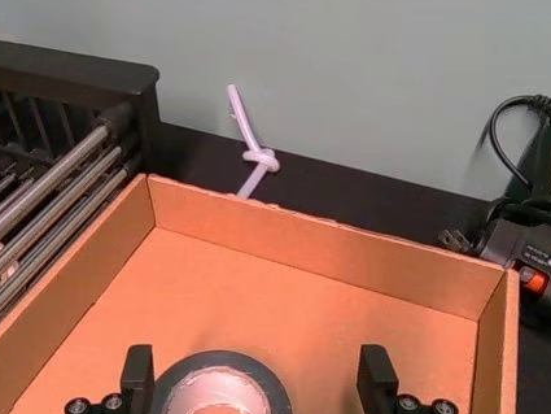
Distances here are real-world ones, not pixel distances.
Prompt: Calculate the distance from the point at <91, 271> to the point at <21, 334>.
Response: It comes to 0.049 m.

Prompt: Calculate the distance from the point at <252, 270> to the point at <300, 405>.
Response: It comes to 0.083 m.

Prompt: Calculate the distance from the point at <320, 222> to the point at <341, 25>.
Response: It comes to 0.126 m.

